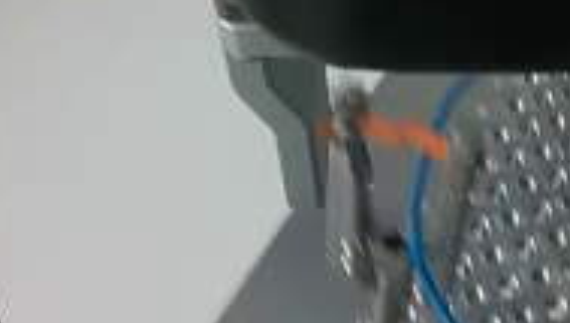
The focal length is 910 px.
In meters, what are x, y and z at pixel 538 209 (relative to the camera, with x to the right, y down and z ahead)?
(0.105, 0.020, 0.372)

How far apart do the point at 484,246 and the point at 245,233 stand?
0.322ft

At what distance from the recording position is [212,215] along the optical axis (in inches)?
15.53

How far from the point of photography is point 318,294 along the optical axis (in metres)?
0.351

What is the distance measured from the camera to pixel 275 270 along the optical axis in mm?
358

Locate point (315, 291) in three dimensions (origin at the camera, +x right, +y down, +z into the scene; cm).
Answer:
(1.2, 4.9, 35.1)

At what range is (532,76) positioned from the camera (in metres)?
0.415

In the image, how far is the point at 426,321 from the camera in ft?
1.118

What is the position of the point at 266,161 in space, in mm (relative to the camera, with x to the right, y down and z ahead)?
(-8, 0, 411)

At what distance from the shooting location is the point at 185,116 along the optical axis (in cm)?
43.1

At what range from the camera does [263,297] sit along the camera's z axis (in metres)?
0.351

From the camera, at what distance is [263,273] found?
358 millimetres

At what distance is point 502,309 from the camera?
34.2cm
